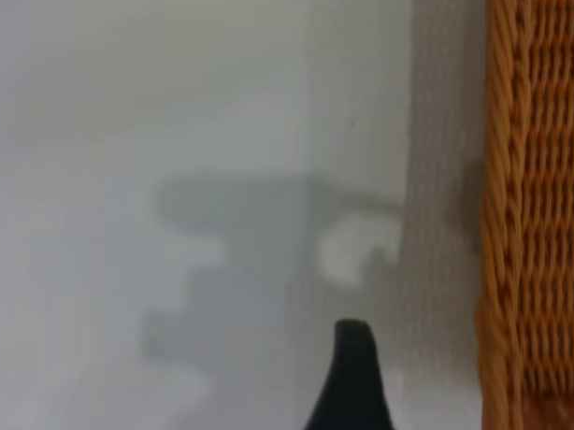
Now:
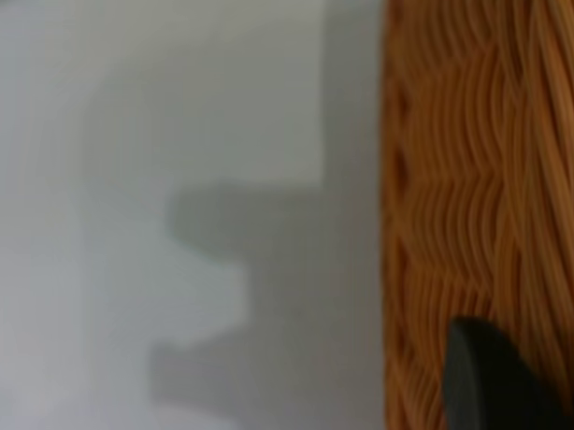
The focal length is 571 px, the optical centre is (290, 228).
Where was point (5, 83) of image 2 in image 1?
out of view
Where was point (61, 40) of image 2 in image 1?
out of view
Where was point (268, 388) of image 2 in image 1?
[328, 195]
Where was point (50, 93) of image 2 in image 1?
out of view
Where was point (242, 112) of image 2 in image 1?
out of view
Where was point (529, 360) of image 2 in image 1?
on the gripper
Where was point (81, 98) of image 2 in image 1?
out of view
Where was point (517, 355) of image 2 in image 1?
on the gripper
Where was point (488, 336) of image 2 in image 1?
on the gripper
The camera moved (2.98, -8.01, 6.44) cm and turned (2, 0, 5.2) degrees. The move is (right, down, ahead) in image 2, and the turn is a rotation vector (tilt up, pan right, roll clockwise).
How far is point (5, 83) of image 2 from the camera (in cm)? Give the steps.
Same point in image 1: out of view, so can't triangulate
Depth ≈ 25.4 cm
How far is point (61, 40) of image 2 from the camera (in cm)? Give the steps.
Same point in image 1: out of view, so can't triangulate
Depth ≈ 25.8 cm
